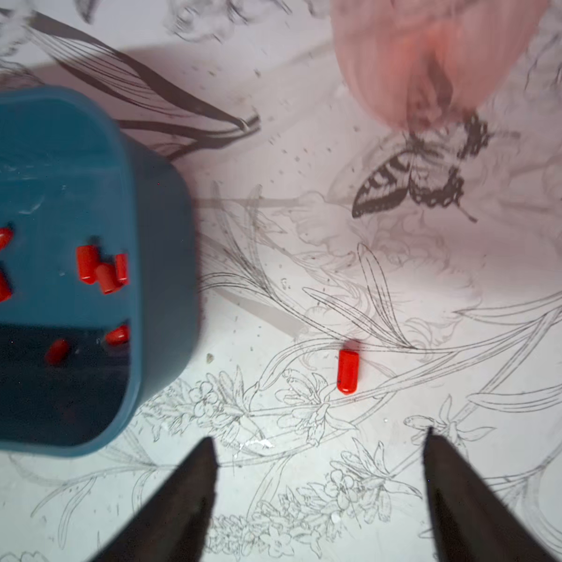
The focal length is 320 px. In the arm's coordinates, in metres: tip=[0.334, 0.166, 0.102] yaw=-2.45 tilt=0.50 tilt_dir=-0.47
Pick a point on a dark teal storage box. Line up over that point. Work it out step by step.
Dark teal storage box: at (25, 158)
Going straight down, the gripper lands at: (356, 369)
Gap right in the image ≈ -0.222 m
Gap up in the image ≈ 0.122 m
Image right, in the arm's axes = (cos(yaw), sin(yaw)) = (cos(-2.45), sin(-2.45)) = (-0.770, -0.638)
Image up, in the arm's axes = (-sin(yaw), cos(yaw)) = (0.638, -0.770)
Move = gap right · image right + gap up · image up = -0.222 · (-0.770, -0.638) + 0.122 · (0.638, -0.770) = (0.249, 0.048) m
Target = tip + move = (0.334, 0.166) + (0.249, 0.048) = (0.583, 0.214) m
Length of the move = √(0.249² + 0.048²) = 0.254 m
Already lined up (within 0.02 m)? 0.254 ≥ 0.02, so no
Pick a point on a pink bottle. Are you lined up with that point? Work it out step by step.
Pink bottle: at (425, 55)
Going straight down, the gripper lands at: (356, 369)
Gap right in the image ≈ 0.037 m
Gap up in the image ≈ 0.162 m
Image right, in the arm's axes = (cos(yaw), sin(yaw)) = (cos(-2.45), sin(-2.45)) = (-0.770, -0.638)
Image up, in the arm's axes = (-sin(yaw), cos(yaw)) = (0.638, -0.770)
Move = gap right · image right + gap up · image up = 0.037 · (-0.770, -0.638) + 0.162 · (0.638, -0.770) = (0.075, -0.148) m
Target = tip + move = (0.334, 0.166) + (0.075, -0.148) = (0.409, 0.018) m
Length of the move = √(0.075² + (-0.148)²) = 0.166 m
Lined up (within 0.02 m)? 0.166 ≥ 0.02, so no
